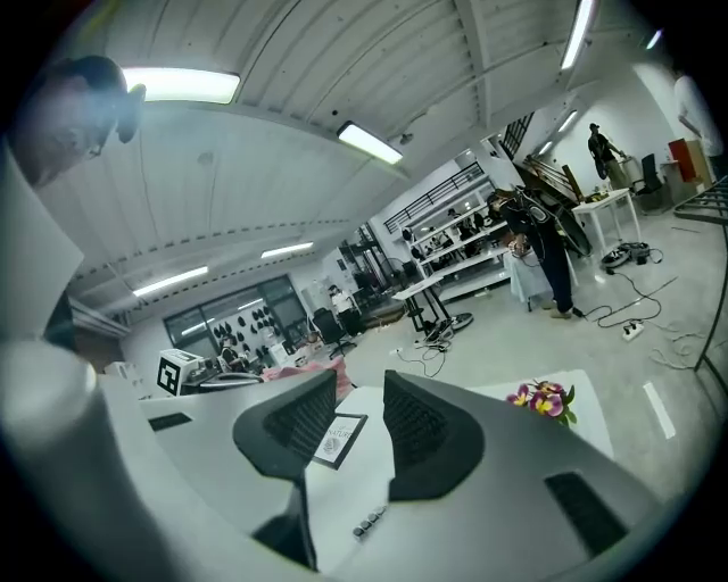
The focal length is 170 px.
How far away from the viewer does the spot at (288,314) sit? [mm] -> 4470mm.
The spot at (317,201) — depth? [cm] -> 287.1cm.
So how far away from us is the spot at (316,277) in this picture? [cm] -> 485.6cm.
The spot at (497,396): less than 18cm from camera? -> No.
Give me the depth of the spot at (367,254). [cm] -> 479.2cm.
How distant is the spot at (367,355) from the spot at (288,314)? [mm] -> 2657mm.
